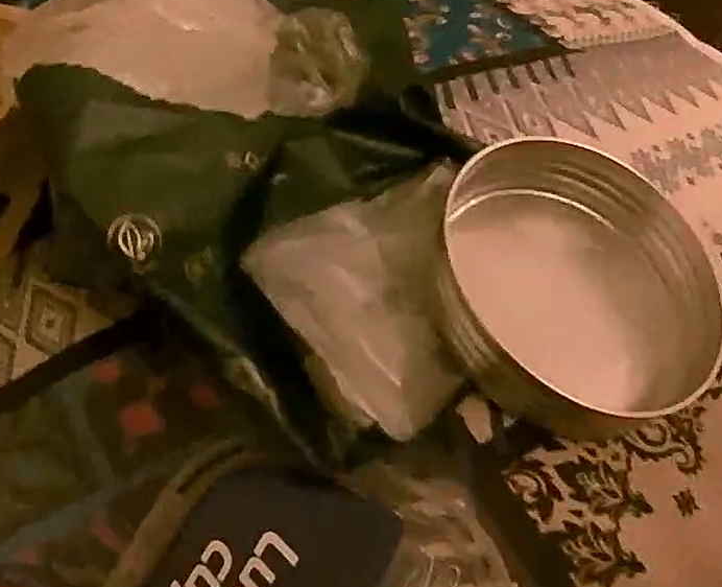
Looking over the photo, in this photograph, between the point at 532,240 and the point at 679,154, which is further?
the point at 679,154

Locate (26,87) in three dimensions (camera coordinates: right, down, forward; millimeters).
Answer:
(-56, -39, 97)

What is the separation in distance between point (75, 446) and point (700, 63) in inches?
10.81

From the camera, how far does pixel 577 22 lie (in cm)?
24.5

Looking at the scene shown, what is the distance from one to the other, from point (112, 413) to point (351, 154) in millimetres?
76

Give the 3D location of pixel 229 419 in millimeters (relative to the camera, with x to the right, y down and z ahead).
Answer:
(-27, 25, 128)

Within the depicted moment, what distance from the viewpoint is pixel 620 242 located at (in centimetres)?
15.7

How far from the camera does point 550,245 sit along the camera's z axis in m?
0.153

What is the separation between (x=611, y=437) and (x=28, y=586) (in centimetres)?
12.5

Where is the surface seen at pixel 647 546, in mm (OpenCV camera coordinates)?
(62, 50, 119)

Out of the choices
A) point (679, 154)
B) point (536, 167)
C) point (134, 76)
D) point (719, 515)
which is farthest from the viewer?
point (679, 154)

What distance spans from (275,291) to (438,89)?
0.119 m

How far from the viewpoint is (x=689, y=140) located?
0.203 meters

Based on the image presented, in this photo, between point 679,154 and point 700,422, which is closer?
point 700,422

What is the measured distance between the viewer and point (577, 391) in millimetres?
131

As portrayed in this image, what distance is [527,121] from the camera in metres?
0.196

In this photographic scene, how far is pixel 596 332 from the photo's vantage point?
14.0 centimetres

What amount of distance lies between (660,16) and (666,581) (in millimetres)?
257

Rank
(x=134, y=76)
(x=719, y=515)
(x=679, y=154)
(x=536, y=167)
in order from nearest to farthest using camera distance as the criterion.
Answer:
1. (x=134, y=76)
2. (x=719, y=515)
3. (x=536, y=167)
4. (x=679, y=154)

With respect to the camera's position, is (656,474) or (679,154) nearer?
(656,474)

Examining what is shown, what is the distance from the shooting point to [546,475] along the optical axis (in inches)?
4.98

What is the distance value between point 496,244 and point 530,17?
0.145 metres

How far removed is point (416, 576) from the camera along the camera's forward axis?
0.357 ft
